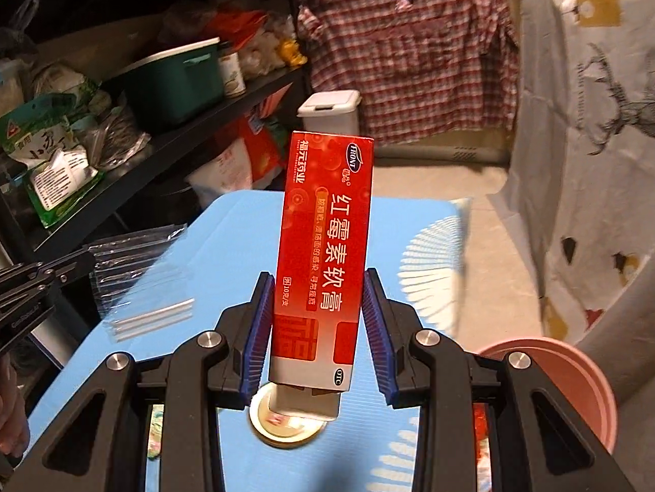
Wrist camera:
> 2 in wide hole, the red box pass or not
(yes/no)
Yes.
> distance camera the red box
5 in.
